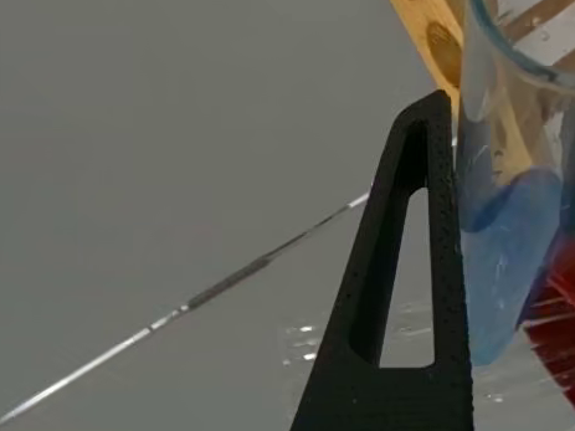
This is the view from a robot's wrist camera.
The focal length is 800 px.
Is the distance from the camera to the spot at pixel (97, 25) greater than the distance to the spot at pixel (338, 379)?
yes
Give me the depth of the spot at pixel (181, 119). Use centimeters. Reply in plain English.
It's 42.2 cm away.
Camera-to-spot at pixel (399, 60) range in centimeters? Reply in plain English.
The depth is 43.0 cm.
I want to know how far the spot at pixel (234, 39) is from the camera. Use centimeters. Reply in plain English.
42.2 cm, roughly.
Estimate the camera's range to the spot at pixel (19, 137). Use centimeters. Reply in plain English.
About 41.4 cm from the camera.
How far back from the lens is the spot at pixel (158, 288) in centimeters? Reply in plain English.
Roughly 42.4 cm from the viewpoint.
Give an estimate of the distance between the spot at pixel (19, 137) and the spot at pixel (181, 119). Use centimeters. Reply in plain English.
7.6 cm
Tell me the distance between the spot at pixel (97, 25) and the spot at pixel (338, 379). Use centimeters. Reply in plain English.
Around 36.3 cm.
